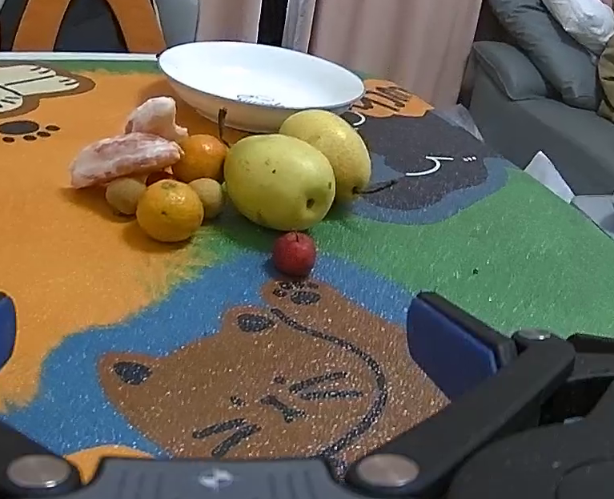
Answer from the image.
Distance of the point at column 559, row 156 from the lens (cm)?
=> I'd say 185.5 cm.
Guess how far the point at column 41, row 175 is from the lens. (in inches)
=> 15.6 in or so.
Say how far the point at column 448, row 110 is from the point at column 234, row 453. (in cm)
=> Roughly 220.5 cm in a straight line.
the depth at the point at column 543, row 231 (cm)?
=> It's about 46.5 cm away.
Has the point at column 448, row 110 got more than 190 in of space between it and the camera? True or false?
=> false
